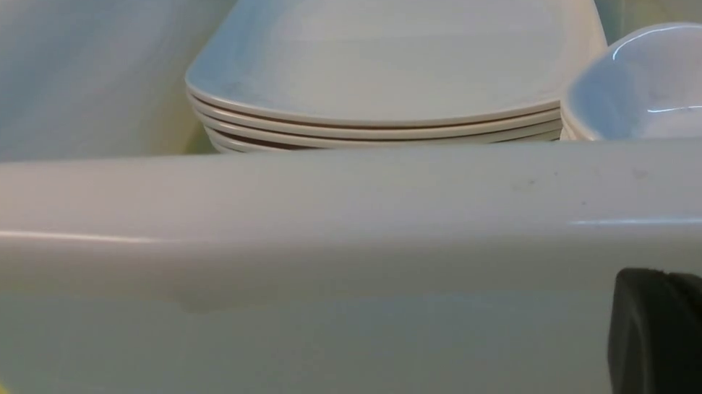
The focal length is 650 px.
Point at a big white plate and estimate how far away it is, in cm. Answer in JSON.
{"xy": [370, 37], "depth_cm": 41.2}
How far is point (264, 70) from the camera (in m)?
0.38
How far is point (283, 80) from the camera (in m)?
0.37
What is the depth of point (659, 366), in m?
0.08
